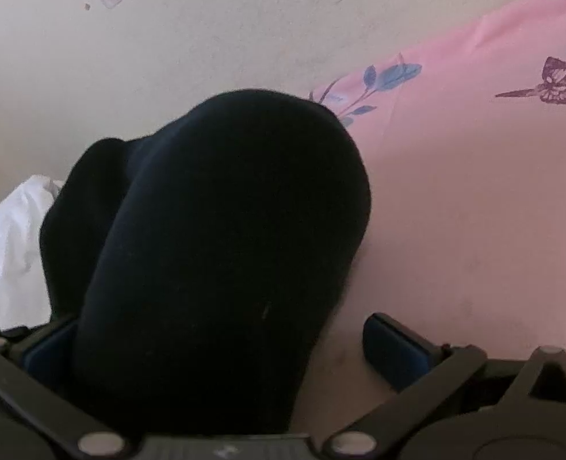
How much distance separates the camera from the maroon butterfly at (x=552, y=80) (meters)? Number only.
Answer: 0.219
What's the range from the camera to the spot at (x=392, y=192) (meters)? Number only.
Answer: 0.237
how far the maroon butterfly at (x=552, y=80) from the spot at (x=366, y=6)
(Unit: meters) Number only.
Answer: 0.181
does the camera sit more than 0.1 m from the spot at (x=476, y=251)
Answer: yes
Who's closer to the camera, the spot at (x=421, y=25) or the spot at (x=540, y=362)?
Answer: spot at (x=540, y=362)
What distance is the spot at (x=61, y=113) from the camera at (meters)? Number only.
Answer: 0.512
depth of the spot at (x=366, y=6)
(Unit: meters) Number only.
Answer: 0.334
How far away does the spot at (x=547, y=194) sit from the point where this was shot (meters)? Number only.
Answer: 0.164
